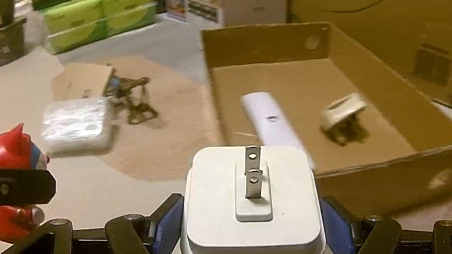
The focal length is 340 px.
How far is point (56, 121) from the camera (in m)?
0.338
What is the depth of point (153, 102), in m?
0.438
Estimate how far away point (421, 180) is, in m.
0.253
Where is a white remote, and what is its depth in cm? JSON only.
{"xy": [271, 126], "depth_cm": 36.0}
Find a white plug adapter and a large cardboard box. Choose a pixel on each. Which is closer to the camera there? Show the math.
White plug adapter: pixel (252, 208), depth ≈ 11.5 cm
Large cardboard box: pixel (411, 158), depth ≈ 23.5 cm
Comparison: 11.5 < 23.5
Answer: white plug adapter
